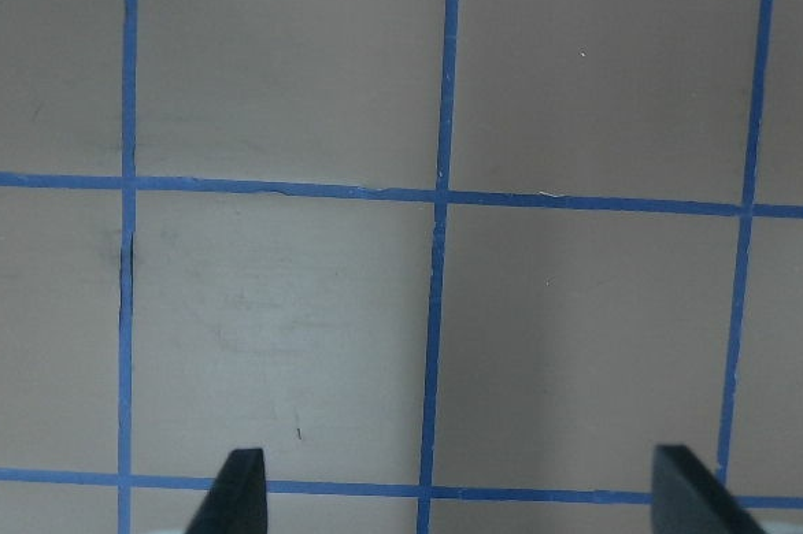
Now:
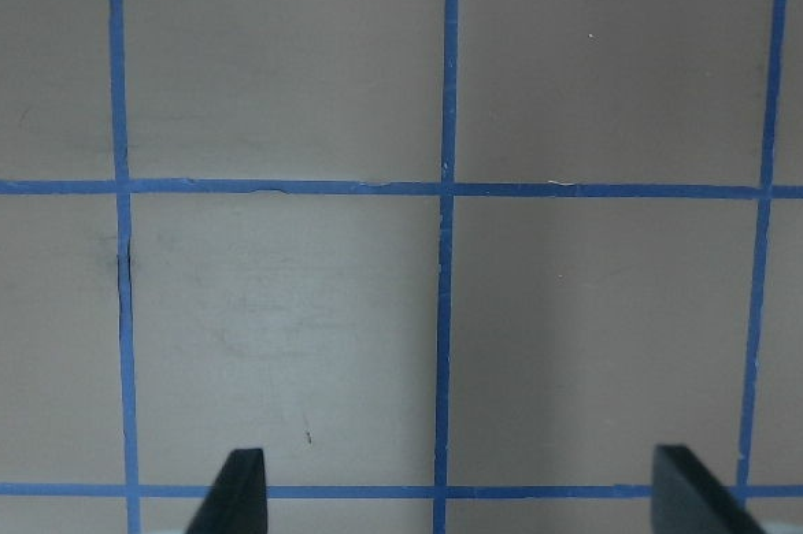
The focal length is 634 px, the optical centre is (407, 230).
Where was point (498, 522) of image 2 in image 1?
[480, 523]
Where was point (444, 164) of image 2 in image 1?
[439, 173]
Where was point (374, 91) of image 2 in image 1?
[375, 100]
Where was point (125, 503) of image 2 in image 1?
[116, 492]
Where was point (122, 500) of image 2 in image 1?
[114, 489]
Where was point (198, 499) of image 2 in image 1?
[190, 492]
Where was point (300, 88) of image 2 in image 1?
[304, 94]
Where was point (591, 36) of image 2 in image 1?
[583, 55]
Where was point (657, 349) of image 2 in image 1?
[639, 359]
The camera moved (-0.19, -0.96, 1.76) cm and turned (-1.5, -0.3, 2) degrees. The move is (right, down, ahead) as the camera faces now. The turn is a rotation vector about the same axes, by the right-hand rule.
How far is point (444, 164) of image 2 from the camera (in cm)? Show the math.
In image 1: (439, 173)
Lens distortion: small
Corrected for the turn = (439, 173) rotated by (1.5, 0.3, -2) degrees = (440, 155)
Shift in y = 155 − 164 = -9 px, too small to triangulate
Depth ≈ 47.4 cm
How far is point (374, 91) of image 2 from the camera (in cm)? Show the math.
In image 1: (375, 100)
Lens distortion: small
Corrected for the turn = (375, 100) rotated by (1.5, 0.3, -2) degrees = (373, 84)
Shift in y = 84 − 91 = -7 px, too small to triangulate
Depth ≈ 46.7 cm
